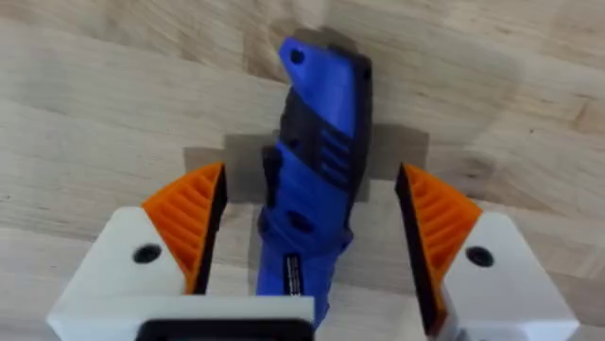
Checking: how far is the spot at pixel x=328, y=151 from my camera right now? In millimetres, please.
184 mm.
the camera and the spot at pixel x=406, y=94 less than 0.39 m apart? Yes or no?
Yes.
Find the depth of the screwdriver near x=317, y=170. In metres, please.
0.180 m.
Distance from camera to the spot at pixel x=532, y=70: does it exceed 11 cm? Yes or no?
Yes.
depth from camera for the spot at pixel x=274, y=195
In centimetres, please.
18.8 cm.
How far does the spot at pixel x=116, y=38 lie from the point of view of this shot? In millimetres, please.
190 mm.
